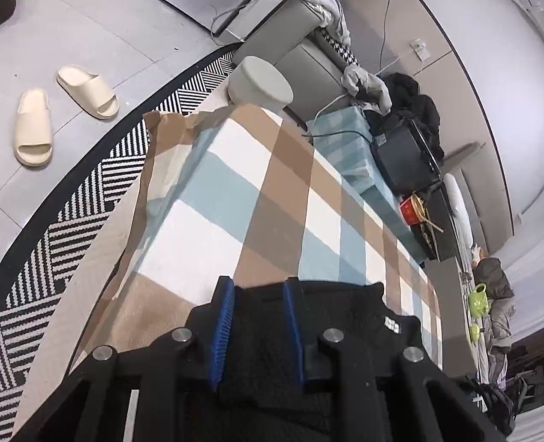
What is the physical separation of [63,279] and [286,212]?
0.556 metres

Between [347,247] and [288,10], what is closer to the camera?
[347,247]

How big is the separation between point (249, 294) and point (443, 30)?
9.164 feet

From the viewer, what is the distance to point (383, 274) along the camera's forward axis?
403 millimetres

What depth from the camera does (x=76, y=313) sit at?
0.458 metres

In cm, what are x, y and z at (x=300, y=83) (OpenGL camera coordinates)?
(16.1, 74.8, -129.5)

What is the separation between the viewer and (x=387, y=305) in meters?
0.380

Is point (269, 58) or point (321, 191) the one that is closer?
point (321, 191)

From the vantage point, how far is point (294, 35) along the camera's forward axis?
113.2 centimetres

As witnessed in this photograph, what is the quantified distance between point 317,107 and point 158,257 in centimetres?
141.1

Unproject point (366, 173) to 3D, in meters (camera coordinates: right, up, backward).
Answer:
(0.327, 0.162, -0.855)

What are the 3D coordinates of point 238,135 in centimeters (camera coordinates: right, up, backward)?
(-3.6, 9.4, -27.7)

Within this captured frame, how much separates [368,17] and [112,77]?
2.061m

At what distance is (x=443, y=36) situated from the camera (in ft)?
5.228

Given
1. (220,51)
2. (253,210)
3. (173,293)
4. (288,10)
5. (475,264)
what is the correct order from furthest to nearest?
(475,264), (220,51), (288,10), (253,210), (173,293)

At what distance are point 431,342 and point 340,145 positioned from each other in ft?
2.723

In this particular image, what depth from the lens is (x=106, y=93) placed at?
2.193ft

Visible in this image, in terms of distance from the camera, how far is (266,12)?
3.944 feet

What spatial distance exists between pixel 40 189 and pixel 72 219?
12.9 centimetres

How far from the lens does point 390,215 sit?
91.9 centimetres

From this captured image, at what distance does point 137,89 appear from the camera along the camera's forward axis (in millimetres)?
836

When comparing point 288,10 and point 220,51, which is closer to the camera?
point 288,10

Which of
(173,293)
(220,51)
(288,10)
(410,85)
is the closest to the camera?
(173,293)
